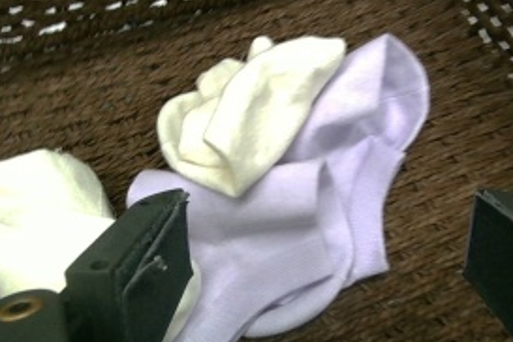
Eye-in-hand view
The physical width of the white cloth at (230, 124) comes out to 0.081 m.
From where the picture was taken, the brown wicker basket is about 0.222 m away.
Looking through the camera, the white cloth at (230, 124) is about 0.150 m away.
